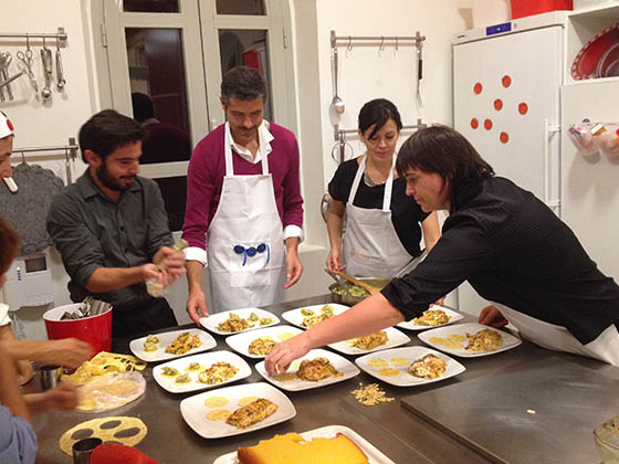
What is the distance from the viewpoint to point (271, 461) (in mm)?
1207

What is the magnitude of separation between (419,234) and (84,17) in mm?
2265

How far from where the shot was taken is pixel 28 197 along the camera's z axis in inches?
118

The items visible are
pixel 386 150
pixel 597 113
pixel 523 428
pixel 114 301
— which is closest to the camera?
pixel 523 428

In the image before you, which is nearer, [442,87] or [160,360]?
[160,360]

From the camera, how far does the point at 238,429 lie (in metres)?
1.41

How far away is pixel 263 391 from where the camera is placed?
162 cm

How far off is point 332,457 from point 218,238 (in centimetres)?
156

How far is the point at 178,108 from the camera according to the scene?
3707mm

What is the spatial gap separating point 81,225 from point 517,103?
2801mm

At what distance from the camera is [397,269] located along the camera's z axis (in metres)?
2.65

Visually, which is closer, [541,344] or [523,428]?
[523,428]

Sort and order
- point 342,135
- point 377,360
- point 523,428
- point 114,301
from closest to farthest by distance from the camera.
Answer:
point 523,428 < point 377,360 < point 114,301 < point 342,135

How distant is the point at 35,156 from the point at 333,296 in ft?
6.02

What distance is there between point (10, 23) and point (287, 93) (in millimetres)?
1735

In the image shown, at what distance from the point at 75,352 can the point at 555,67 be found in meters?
3.14

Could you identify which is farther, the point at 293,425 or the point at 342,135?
the point at 342,135

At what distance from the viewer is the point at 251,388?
1646 mm

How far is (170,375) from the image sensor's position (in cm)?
175

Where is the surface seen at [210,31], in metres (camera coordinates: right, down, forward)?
(-0.63, -1.28, 3.68)

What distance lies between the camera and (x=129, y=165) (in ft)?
7.02

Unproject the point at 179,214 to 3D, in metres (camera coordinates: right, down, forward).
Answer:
(-0.85, -0.11, 3.79)

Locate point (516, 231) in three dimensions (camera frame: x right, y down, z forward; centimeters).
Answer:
(58, 0, 163)
